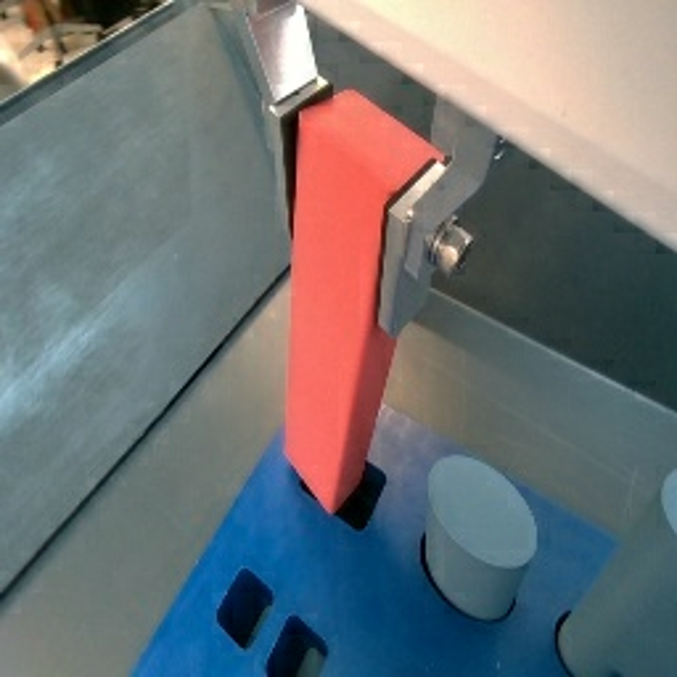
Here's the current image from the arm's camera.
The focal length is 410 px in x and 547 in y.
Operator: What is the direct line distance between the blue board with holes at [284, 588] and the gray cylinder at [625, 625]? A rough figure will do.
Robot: 14 cm
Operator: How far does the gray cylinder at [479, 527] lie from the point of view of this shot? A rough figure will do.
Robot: 16 cm
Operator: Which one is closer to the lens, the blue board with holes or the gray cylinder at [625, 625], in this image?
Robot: The gray cylinder
